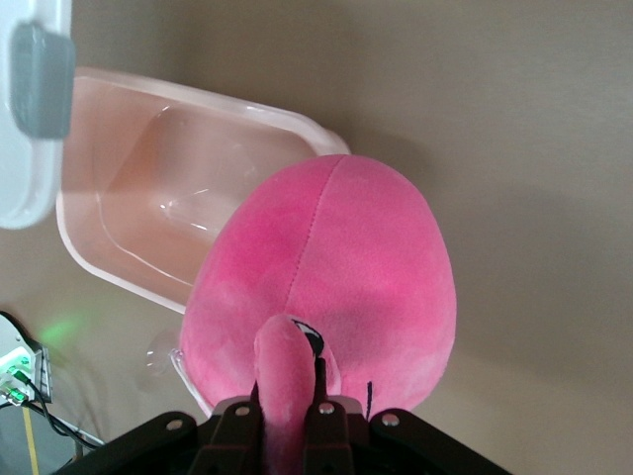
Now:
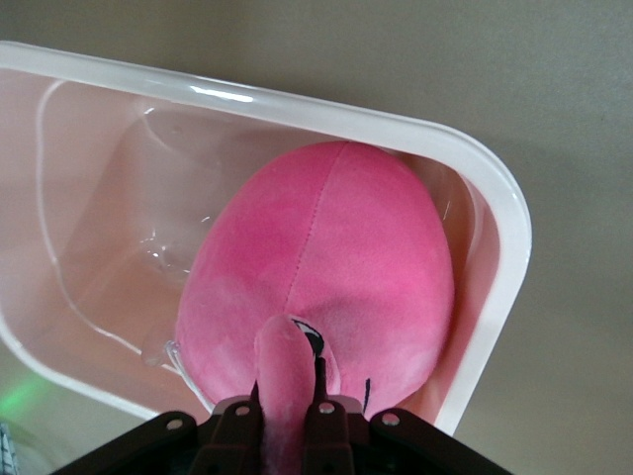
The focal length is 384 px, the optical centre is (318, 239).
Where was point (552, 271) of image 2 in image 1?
hidden
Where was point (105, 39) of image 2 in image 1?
[142, 60]
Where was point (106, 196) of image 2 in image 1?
[134, 163]
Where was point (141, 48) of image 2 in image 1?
[164, 67]
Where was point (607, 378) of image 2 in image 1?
[466, 306]
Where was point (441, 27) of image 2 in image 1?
[345, 60]
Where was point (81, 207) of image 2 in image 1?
[118, 167]
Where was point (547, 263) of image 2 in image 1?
hidden
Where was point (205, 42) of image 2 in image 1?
[204, 64]
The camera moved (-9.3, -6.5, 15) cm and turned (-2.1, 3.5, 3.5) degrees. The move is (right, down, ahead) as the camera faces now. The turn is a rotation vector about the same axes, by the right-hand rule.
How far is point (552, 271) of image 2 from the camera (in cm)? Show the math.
Same point in image 1: hidden, so can't triangulate
Depth by eye ≈ 30.5 cm
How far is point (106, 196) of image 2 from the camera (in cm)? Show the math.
Same point in image 1: (134, 163)
Lens distortion: small
With the camera's turn undone = (134, 163) rotated by (2.1, -3.5, -3.5) degrees = (98, 158)
Disparity in y = 158 - 196 = -38 px
Pixels from centre = 158 - 239 = -81 px
Depth = (focal length × move down - pixels from centre × move ahead) / disparity = (384 × (-6.5) - (-81) × 15) / (-38) = (-2496 - (-1215)) / (-38) = -1281 / (-38) = 33.7 cm
